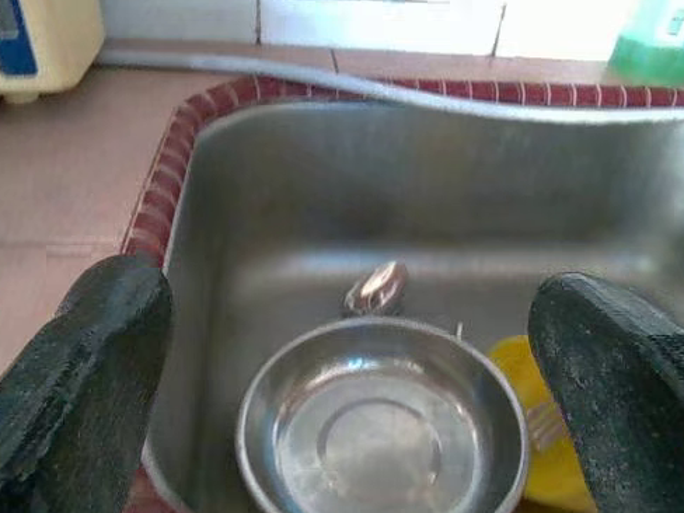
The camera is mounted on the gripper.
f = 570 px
Distance of the steel bowl at pixel (380, 429) from the lens, in centimetres? Roughly is fine.
=> About 36 cm.
What's the distance to the spoon at pixel (374, 289) from the camera position, in centimetres? Roughly is fine.
=> About 43 cm.
Which is the more distant of the spot at (534, 198) and the yellow cup at pixel (547, 445)?
=> The spot at (534, 198).
Which of the spot at (414, 192) and the spot at (621, 459) is at the front, depth-wise?
=> The spot at (621, 459).
Depth of the spot at (593, 307) from the viewer, in centimetres? Roughly is fine.
=> About 9 cm.
How far does the spot at (467, 72) lie from the point of view of this shot, in centimetres? Roughly is fine.
=> About 44 cm.
